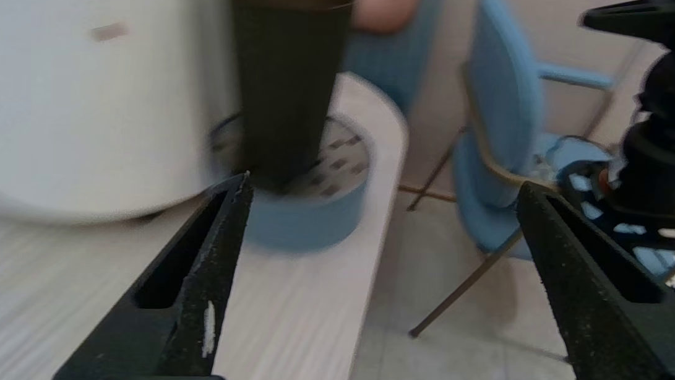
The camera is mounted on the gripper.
I need to know which is nearer the camera, the black cup seen at (288, 75) or the surface at (537, 22).
(A) the black cup seen at (288, 75)
(B) the surface at (537, 22)
A

Depth to the surface at (561, 99), please.
(A) 171 millimetres
(B) 328 millimetres
(C) 630 millimetres
(D) 1211 millimetres
D

From the camera's point of view, which is nearer: the surface at (656, 329) or the surface at (105, 150)?
(A) the surface at (656, 329)
(B) the surface at (105, 150)
A

What is the direct line distance between the surface at (537, 22) and the black cup seen at (288, 75)?
(A) 344 millimetres
(B) 1147 millimetres
(C) 628 millimetres
B

Determine whether the surface at (130, 150) is positioned at a distance of less than 580 millimetres from the camera.
(A) Yes
(B) No
A

